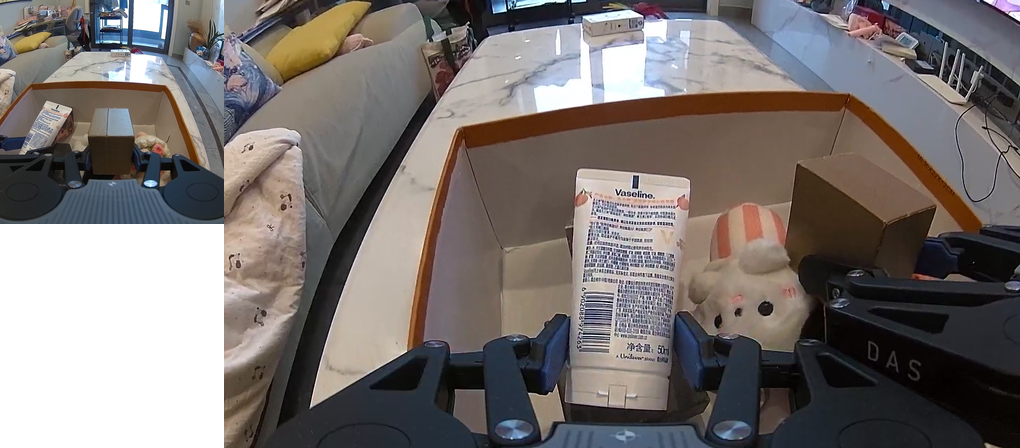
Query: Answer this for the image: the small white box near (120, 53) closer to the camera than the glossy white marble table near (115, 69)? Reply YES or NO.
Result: NO.
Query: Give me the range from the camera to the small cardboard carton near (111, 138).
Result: 0.101 m.
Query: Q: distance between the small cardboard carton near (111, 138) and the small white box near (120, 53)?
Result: 0.725 m.
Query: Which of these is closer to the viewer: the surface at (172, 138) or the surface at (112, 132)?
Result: The surface at (112, 132).
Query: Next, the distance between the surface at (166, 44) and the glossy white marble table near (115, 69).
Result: 2.400 m.
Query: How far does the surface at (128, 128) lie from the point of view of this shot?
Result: 0.108 m.
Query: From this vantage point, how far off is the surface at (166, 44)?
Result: 2.302 m.
